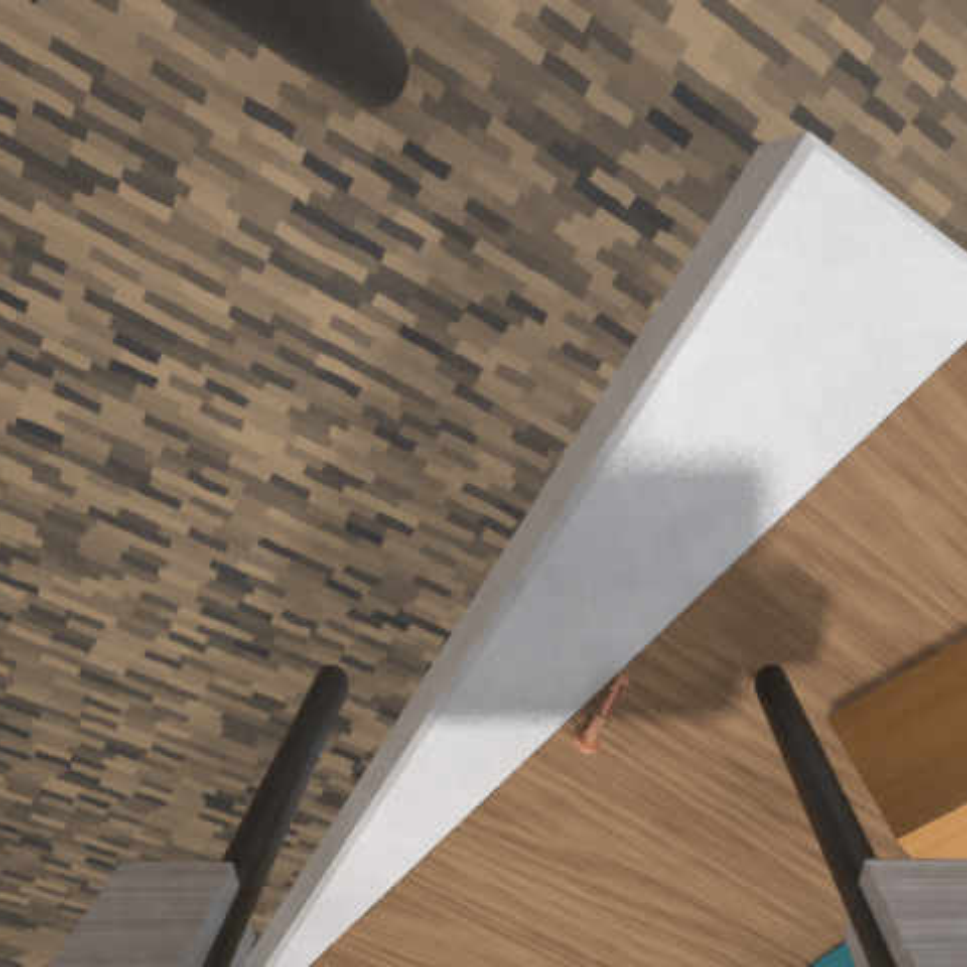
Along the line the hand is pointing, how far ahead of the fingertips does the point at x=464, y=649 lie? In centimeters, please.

0.9 centimeters

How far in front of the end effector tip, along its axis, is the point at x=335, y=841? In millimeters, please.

13 millimeters

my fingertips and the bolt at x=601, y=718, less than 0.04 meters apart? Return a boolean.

True

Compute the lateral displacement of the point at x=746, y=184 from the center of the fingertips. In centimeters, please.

Right 3.9 centimeters

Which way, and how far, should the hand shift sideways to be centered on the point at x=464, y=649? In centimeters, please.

Left 2.1 centimeters

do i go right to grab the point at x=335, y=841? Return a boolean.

False

